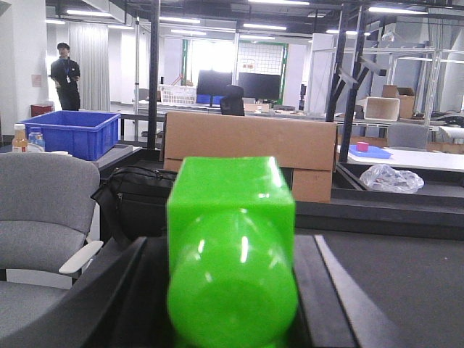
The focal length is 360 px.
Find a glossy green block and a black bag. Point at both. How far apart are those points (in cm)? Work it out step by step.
Glossy green block: at (233, 296), depth ~ 7.3 cm
Black bag: at (131, 199), depth ~ 80.5 cm
Gap across the image ~ 21.7 cm
Depth gap = 80.5 - 7.3 = 73.2 cm
Distance = sqrt(gap across the image**2 + depth gap**2) = sqrt(21.7**2 + 73.2**2) = 76.3 cm
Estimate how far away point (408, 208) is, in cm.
115.9
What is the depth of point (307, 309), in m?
0.076
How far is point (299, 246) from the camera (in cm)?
9.7
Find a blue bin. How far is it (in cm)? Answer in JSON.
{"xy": [85, 134], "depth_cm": 151.5}
